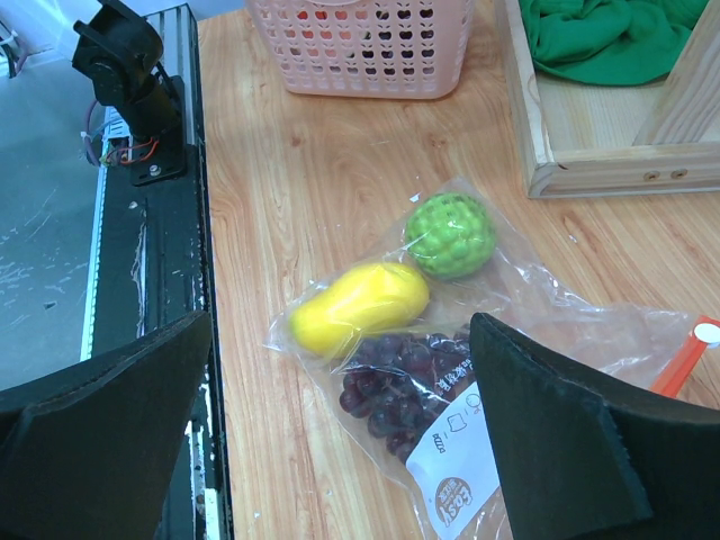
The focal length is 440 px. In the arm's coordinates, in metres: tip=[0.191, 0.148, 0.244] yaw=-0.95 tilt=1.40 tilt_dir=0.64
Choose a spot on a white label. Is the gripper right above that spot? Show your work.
White label: pixel (453, 469)
Where the gripper would land: (377, 425)
Gap right in the picture ≈ 0.047 m
Gap up in the picture ≈ -0.031 m
Picture right, in the arm's axes = (cos(yaw), sin(yaw)) = (cos(-0.95), sin(-0.95)) = (0.582, -0.813)
Picture up, in the arm's axes = (-sin(yaw), cos(yaw)) = (0.813, 0.582)
Move = gap right * picture right + gap up * picture up = 0.047 * (0.582, -0.813) + (-0.031) * (0.813, 0.582) = (0.002, -0.056) m
New position = tip + move = (0.191, 0.148) + (0.002, -0.056) = (0.193, 0.092) m
Distance to move = sqrt(0.002^2 + (-0.056)^2) = 0.056 m
Lined up (within 0.02 m)? 0.056 >= 0.02, so no
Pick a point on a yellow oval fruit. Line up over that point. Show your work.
Yellow oval fruit: pixel (376, 297)
Where the gripper would land: (377, 425)
Gap right in the picture ≈ 0.001 m
Gap up in the picture ≈ 0.098 m
Picture right, in the arm's axes = (cos(yaw), sin(yaw)) = (cos(-0.95), sin(-0.95)) = (0.582, -0.813)
Picture up, in the arm's axes = (-sin(yaw), cos(yaw)) = (0.813, 0.582)
Move = gap right * picture right + gap up * picture up = 0.001 * (0.582, -0.813) + 0.098 * (0.813, 0.582) = (0.080, 0.056) m
New position = tip + move = (0.191, 0.148) + (0.080, 0.056) = (0.271, 0.204) m
Distance to move = sqrt(0.080^2 + 0.056^2) = 0.098 m
Lined up to begin with (within 0.02 m)? 0.098 >= 0.02, so no
